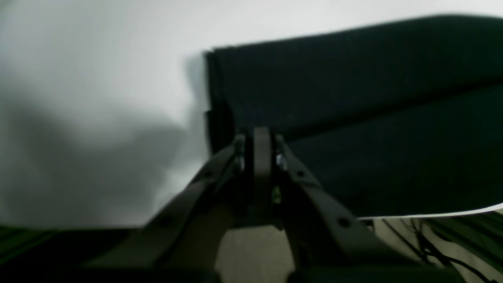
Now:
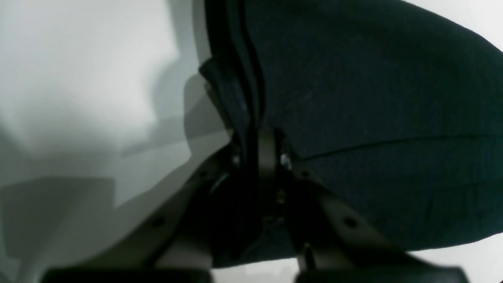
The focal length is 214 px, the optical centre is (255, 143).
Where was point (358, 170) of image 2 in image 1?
[364, 79]
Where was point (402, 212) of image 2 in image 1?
[409, 107]
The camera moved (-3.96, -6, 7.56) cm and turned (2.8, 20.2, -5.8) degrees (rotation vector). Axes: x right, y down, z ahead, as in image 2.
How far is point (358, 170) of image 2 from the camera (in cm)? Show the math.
In image 1: (364, 79)
Lens distortion: small
Corrected for the turn = (364, 79) rotated by (-2.8, -20.2, 5.8) degrees = (284, 103)
Parallax in x = 284 - 358 = -74 px
Pixels from centre = 284 - 255 = 29 px
Depth = (focal length * move right - pixels from centre * move ahead) / parallax = (214 * (-3.96) - 29 * 7.56) / (-74) = (-847.44 - 219.24) / (-74) = -1066.68 / (-74) = 14.4 cm
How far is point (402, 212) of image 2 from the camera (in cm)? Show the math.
In image 1: (409, 107)
Lens distortion: small
Corrected for the turn = (409, 107) rotated by (-2.8, -20.2, 5.8) degrees = (316, 132)
Parallax in x = 316 - 402 = -86 px
Pixels from centre = 316 - 255 = 61 px
Depth = (focal length * move right - pixels from centre * move ahead) / parallax = (214 * (-3.96) - 61 * 7.56) / (-86) = (-847.44 - 461.16) / (-86) = -1308.6 / (-86) = 15.2 cm
